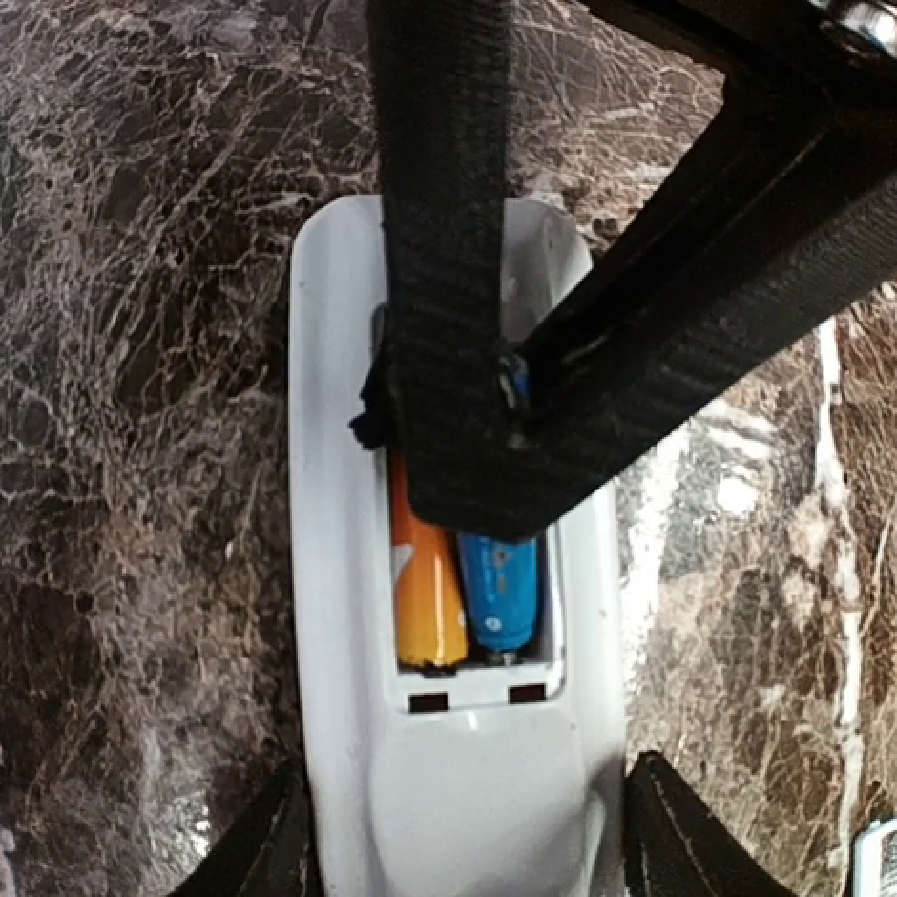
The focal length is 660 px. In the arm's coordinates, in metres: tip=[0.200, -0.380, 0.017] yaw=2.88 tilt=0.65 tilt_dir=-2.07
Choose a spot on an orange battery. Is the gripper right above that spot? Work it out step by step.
Orange battery: at (430, 621)
Where the gripper would land: (474, 789)
Gap right in the picture ~ -0.008 m
Gap up in the picture ~ 0.028 m
Picture right, in the arm's axes = (cos(yaw), sin(yaw)) = (cos(2.88), sin(2.88)) = (-0.966, 0.259)
Picture up, in the arm's axes = (-sin(yaw), cos(yaw)) = (-0.259, -0.966)
Move = gap right * picture right + gap up * picture up = -0.008 * (-0.966, 0.259) + 0.028 * (-0.259, -0.966) = (0.000, -0.029) m
Goal = tip + move = (0.200, -0.380) + (0.000, -0.029) = (0.200, -0.409) m
Distance to move = sqrt(0.000**2 + (-0.029)**2) = 0.029 m
Lined up (within 0.02 m)? 0.029 >= 0.02, so no
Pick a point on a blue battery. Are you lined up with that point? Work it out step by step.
Blue battery: at (499, 571)
Where the gripper would land: (474, 789)
Gap right in the picture ~ 0.001 m
Gap up in the picture ~ 0.034 m
Picture right, in the arm's axes = (cos(yaw), sin(yaw)) = (cos(2.88), sin(2.88)) = (-0.966, 0.259)
Picture up, in the arm's axes = (-sin(yaw), cos(yaw)) = (-0.259, -0.966)
Move = gap right * picture right + gap up * picture up = 0.001 * (-0.966, 0.259) + 0.034 * (-0.259, -0.966) = (-0.010, -0.033) m
Goal = tip + move = (0.200, -0.380) + (-0.010, -0.033) = (0.190, -0.413) m
Distance to move = sqrt((-0.010)**2 + (-0.033)**2) = 0.034 m
Lined up (within 0.02 m)? 0.034 >= 0.02, so no
